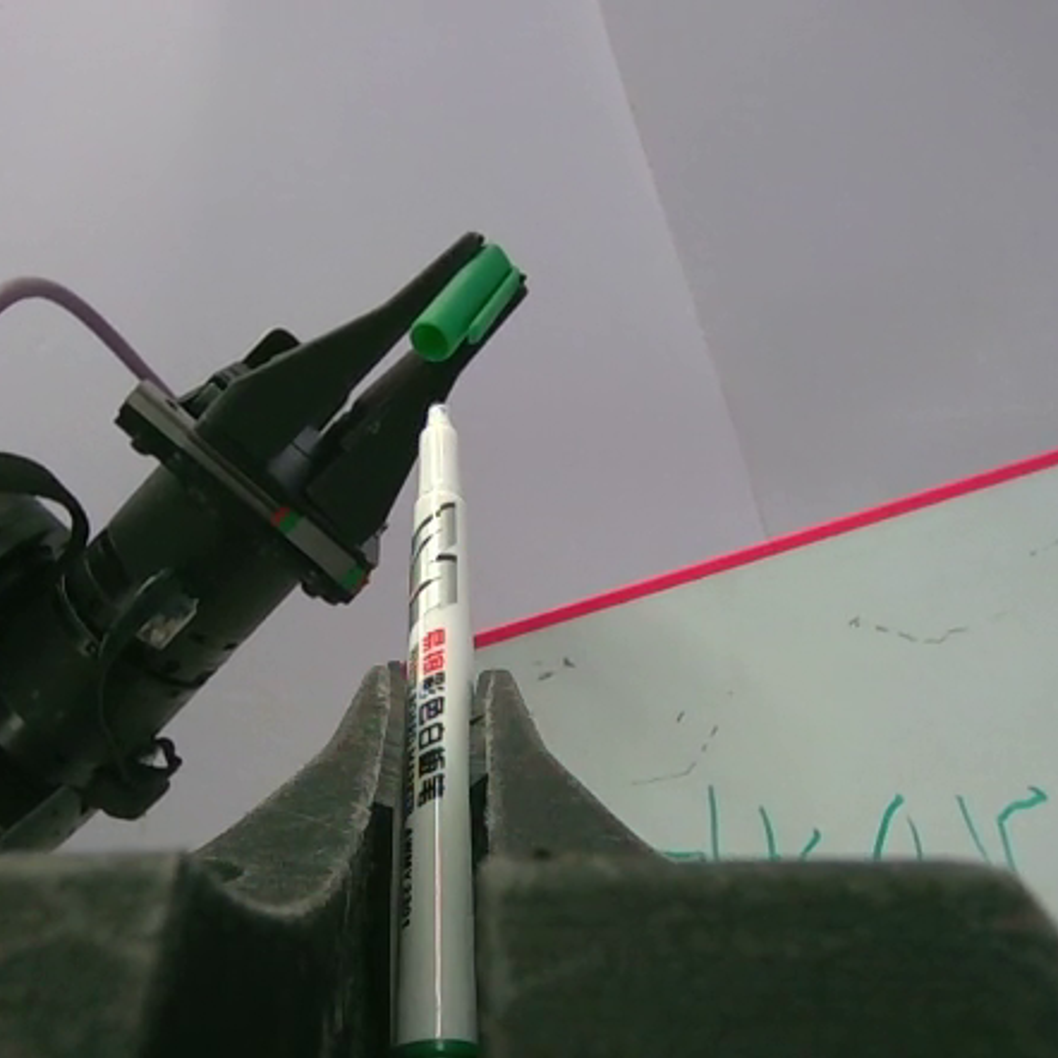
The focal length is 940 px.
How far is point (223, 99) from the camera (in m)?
0.728
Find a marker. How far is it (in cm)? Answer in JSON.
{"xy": [434, 865], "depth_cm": 10.5}
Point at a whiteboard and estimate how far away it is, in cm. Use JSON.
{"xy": [994, 671], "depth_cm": 34.4}
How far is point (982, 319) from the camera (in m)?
0.644
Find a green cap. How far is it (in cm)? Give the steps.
Pixel: (455, 319)
Edge pixels: (445, 287), (487, 329)
Apparent span = sqrt((487 - 445)^2 + (329 - 287)^2) = 59 px
Physical span ≈ 1.5 cm
Distance from the camera = focal length * physical span / apparent span = 940 * 1.5 / 59 = 23.9 cm
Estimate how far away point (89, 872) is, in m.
0.036
